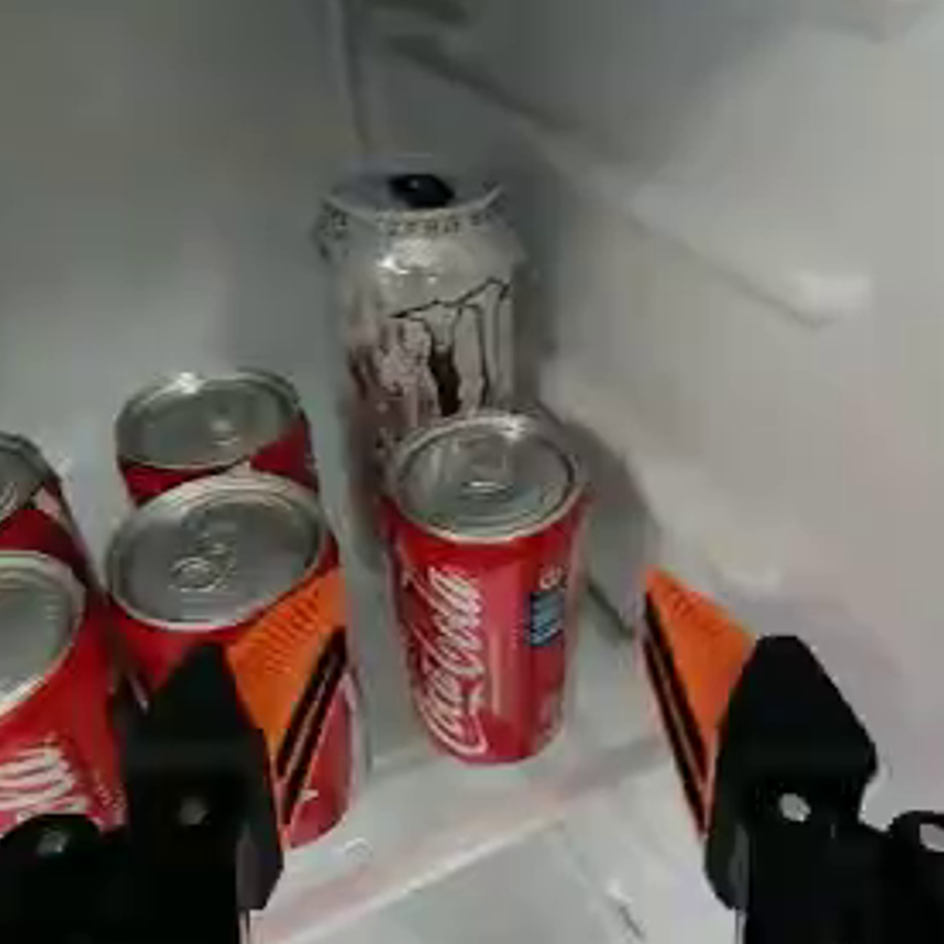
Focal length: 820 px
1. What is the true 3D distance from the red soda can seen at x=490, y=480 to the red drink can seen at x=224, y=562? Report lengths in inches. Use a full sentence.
Between the red soda can seen at x=490, y=480 and the red drink can seen at x=224, y=562, the distance is 2.8 inches.
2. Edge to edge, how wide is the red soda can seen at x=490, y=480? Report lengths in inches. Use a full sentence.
The estimated width of the red soda can seen at x=490, y=480 is 1.9 inches.
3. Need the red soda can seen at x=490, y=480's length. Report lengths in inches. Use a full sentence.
The overall length of the red soda can seen at x=490, y=480 works out to 4.3 inches.
